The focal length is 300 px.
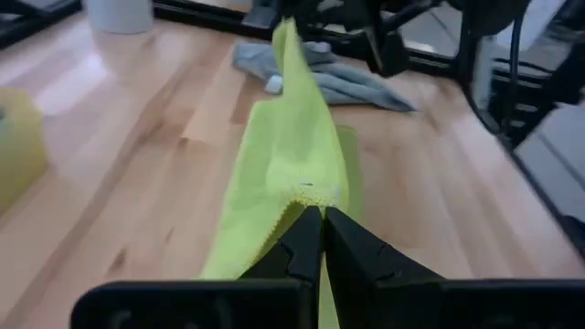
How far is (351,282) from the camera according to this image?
0.07m

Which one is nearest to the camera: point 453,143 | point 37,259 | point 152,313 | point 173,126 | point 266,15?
point 152,313

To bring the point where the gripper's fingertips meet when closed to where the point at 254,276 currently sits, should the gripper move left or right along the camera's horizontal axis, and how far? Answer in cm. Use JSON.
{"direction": "left", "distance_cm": 1.8}

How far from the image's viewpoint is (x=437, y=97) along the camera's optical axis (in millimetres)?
539

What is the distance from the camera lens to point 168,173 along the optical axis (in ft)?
1.00

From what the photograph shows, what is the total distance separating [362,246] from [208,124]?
32.7cm

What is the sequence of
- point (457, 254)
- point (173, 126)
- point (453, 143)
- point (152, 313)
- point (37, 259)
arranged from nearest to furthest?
point (152, 313)
point (37, 259)
point (457, 254)
point (173, 126)
point (453, 143)

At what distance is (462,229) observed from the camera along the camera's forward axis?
1.057 ft

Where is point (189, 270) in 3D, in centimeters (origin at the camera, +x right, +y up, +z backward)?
(-8.5, -8.3, -23.7)

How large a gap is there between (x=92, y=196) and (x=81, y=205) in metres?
0.01

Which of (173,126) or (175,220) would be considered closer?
(175,220)

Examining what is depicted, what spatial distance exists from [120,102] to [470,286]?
41.9 cm

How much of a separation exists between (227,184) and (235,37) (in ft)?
1.18

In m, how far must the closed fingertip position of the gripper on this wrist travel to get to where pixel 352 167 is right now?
0.26

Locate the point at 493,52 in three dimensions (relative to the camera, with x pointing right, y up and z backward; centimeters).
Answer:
(36.5, 21.2, -54.0)

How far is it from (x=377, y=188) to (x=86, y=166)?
1.007ft

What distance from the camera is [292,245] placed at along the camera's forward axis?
74 mm

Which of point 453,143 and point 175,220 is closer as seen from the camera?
point 175,220

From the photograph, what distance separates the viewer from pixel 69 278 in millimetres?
217

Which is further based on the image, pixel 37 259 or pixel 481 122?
pixel 481 122

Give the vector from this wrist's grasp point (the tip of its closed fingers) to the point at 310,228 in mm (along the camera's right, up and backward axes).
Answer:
(-6, 2, 25)

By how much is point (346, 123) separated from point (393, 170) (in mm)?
97

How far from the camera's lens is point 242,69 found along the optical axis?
1.550 feet

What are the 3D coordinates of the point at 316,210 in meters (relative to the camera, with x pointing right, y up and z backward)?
(0.007, -0.015, -0.102)

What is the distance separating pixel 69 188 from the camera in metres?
0.27

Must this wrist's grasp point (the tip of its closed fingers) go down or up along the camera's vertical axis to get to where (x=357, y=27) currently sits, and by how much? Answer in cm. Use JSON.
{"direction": "up", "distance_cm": 16.0}

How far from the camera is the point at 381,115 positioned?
45.6 cm
